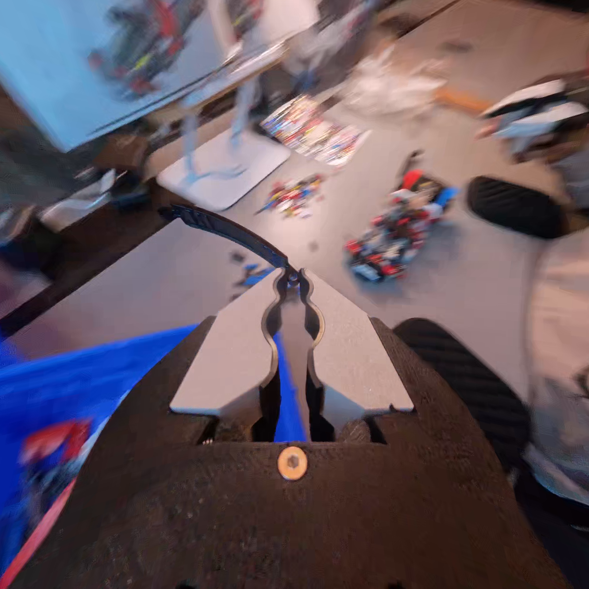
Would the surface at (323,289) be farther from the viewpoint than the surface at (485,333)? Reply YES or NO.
NO.

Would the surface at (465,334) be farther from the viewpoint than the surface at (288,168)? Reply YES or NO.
NO.

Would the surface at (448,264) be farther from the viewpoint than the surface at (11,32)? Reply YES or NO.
YES.

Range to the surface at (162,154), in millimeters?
Around 509 mm.

